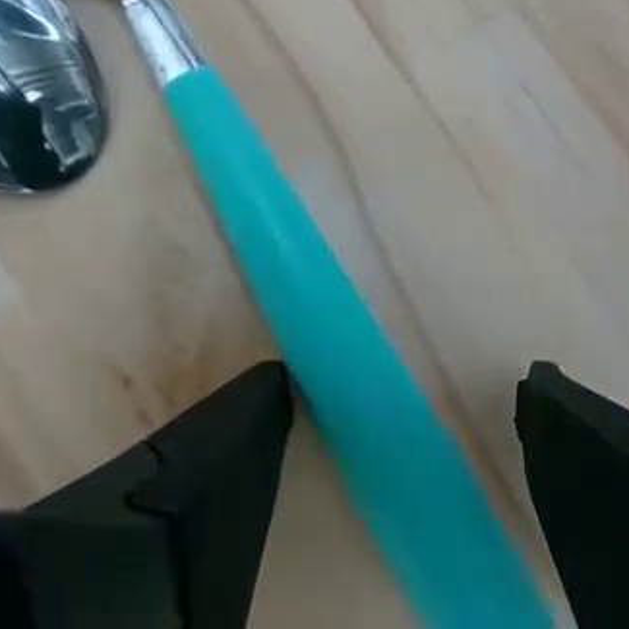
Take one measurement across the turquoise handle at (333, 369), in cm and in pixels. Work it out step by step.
Real size ≈ 1.5 cm
Edges: (302, 387), (388, 338)
Size in pixels = √((388 - 302)² + (387 - 338)²) = 99 px
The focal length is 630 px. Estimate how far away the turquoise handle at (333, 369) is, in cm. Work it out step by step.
Depth = focal length × real size / size in pixels = 630 × 1.5 / 99 = 9.5 cm
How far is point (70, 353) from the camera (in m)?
0.10
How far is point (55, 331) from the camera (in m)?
0.10
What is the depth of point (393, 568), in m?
0.10
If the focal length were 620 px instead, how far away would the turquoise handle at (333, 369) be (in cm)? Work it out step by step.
Depth = focal length × real size / size in pixels = 620 × 1.5 / 99 = 9.4 cm
